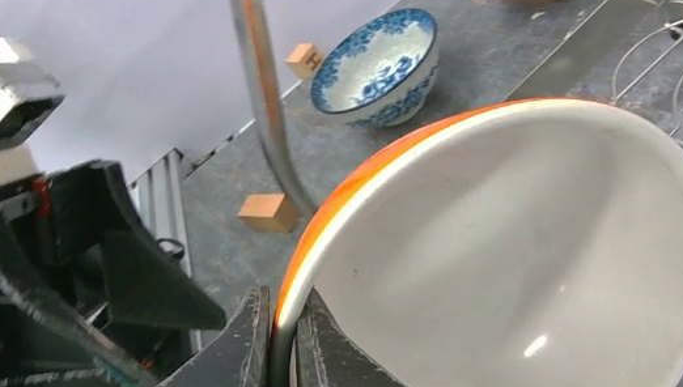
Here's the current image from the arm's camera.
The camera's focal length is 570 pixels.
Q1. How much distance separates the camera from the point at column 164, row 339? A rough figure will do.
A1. About 18 in from the camera.

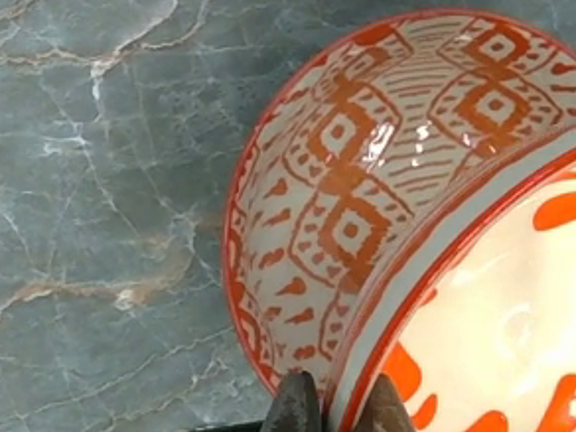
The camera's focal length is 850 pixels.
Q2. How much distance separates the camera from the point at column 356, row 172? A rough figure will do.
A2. About 7 in from the camera.

